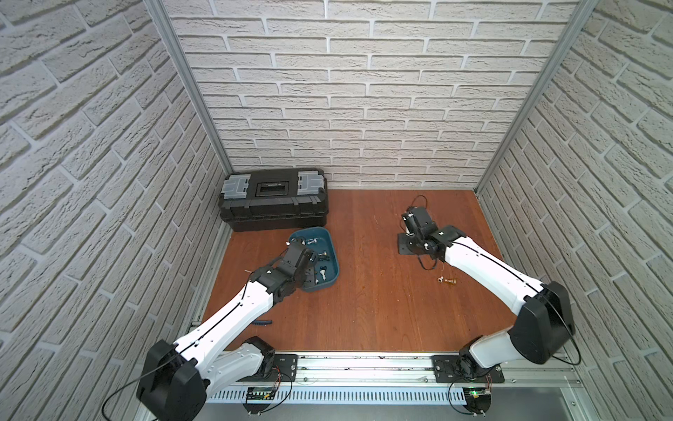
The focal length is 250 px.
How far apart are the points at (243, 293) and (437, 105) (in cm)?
90.1
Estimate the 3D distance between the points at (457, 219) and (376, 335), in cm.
61.8
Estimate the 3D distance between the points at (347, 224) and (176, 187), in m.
0.636
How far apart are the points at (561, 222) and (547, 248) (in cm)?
10.4
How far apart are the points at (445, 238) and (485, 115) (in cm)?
66.0
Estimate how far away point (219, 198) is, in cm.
95.7
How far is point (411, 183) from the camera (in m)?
1.254
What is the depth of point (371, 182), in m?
1.246
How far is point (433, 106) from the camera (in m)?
0.956
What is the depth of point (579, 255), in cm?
73.1
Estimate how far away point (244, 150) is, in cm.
110.8
